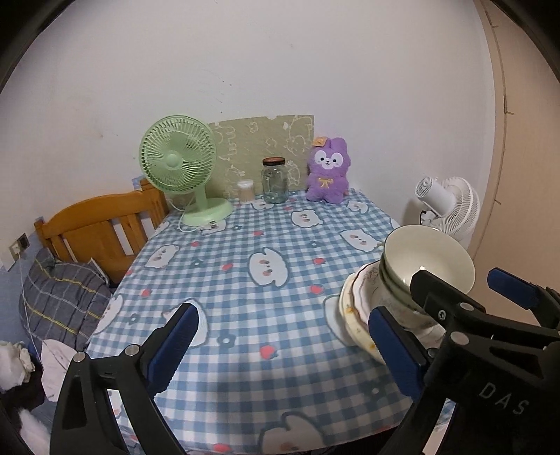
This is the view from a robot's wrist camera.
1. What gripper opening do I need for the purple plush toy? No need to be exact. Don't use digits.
twelve centimetres
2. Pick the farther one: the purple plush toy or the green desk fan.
the purple plush toy
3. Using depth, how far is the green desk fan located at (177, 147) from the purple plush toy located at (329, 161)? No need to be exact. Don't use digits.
forty-four centimetres
